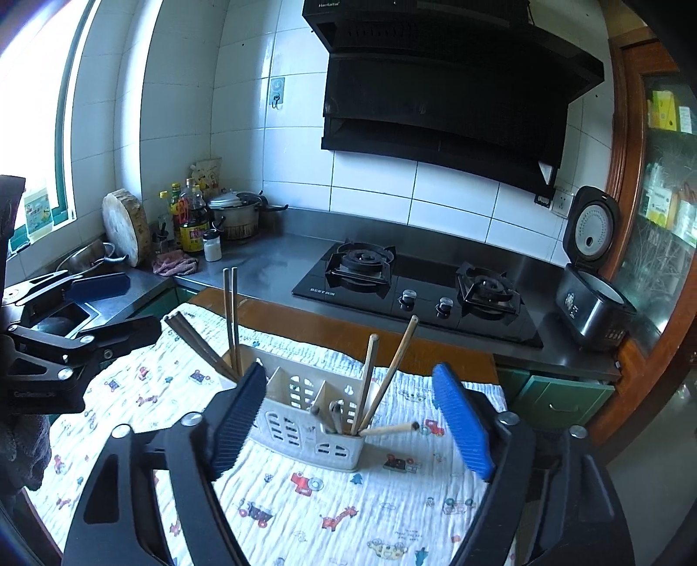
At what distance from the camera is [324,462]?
31.8 centimetres

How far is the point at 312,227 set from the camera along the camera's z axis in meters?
1.125

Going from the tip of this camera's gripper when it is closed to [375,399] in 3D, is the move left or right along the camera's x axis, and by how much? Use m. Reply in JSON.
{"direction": "right", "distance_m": 0.029}

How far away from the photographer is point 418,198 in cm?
97.7

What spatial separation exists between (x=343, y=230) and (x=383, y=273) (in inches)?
14.00

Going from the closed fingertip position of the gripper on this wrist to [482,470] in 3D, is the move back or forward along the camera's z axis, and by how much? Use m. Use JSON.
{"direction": "back", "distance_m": 0.064}

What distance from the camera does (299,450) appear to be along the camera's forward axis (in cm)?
31.4

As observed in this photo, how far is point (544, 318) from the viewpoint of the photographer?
2.454ft

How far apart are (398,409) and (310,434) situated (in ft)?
0.660

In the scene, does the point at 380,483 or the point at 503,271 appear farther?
the point at 503,271

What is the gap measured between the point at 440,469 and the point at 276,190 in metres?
1.168

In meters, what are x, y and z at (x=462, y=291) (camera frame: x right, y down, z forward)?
(0.380, -0.018, 0.829)

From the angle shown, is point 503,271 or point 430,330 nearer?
point 430,330

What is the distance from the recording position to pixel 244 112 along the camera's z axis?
3.103 ft

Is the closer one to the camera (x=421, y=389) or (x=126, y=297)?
(x=421, y=389)

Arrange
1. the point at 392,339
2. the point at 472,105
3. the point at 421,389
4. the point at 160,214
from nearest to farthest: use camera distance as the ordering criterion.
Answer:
the point at 421,389 < the point at 392,339 < the point at 472,105 < the point at 160,214

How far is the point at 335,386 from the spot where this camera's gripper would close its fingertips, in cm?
20.0

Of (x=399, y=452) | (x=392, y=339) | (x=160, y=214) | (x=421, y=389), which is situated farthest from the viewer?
(x=160, y=214)

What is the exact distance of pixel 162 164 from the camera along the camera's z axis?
826mm

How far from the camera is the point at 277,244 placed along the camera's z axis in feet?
3.453

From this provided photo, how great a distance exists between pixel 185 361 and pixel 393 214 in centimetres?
89.7

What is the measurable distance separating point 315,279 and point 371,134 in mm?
569

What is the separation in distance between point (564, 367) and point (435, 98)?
931mm

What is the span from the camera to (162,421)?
336mm

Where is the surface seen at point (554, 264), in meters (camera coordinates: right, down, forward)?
(0.905, -0.140, 0.910)

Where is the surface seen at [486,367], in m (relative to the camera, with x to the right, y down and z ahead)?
(0.313, 0.159, 0.533)

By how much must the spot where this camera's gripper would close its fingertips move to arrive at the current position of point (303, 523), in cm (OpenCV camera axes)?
(-5.6, 25.1, 11.7)
